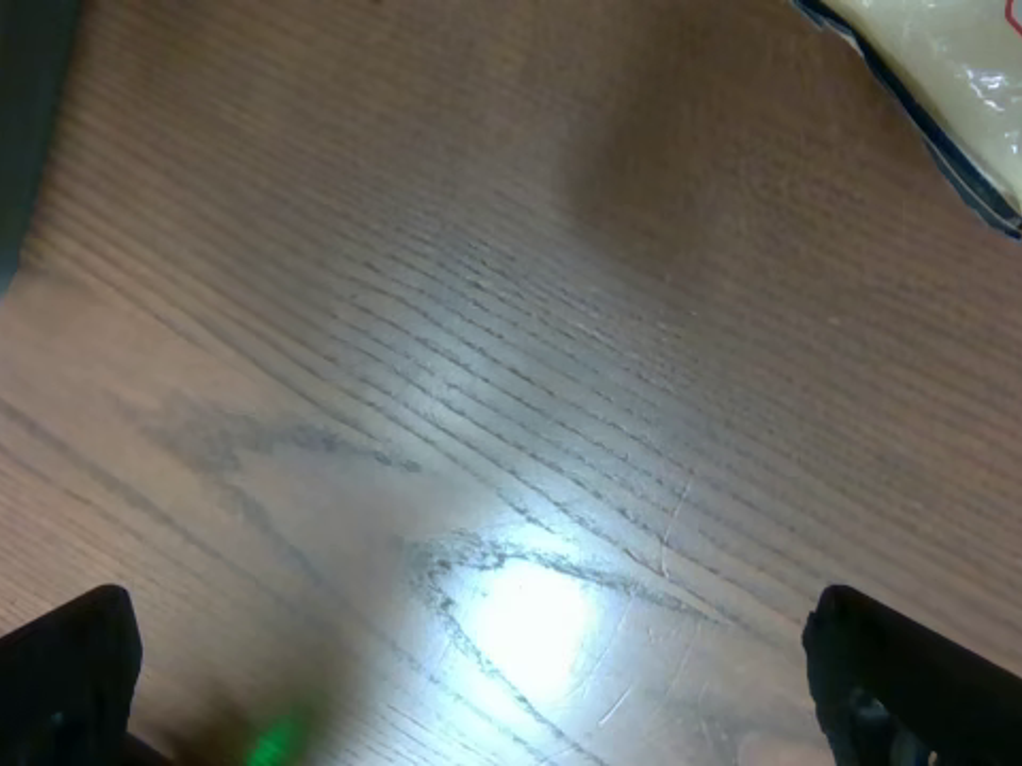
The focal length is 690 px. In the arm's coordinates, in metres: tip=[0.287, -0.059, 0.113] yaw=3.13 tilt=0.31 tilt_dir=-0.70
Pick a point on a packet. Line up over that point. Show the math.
Packet: at (1006, 73)
Going straight down, the gripper lands at: (560, 390)
Error right in the picture ≈ 0.087 m
Error up in the picture ≈ 0.082 m
Picture right, in the arm's axes = (cos(yaw), sin(yaw)) = (cos(3.13), sin(3.13)) = (-1.000, 0.012)
Picture up, in the arm's axes = (-sin(yaw), cos(yaw)) = (-0.012, -1.000)
Move = error right * picture right + error up * picture up = 0.087 * (-1.000, 0.012) + 0.082 * (-0.012, -1.000) = (-0.088, -0.081) m
Goal = tip + move = (0.287, -0.059) + (-0.088, -0.081) = (0.199, -0.140) m
Distance to move = sqrt((-0.088)^2 + (-0.081)^2) = 0.120 m
Already lined up (within 0.02 m)? 0.120 >= 0.02, so no
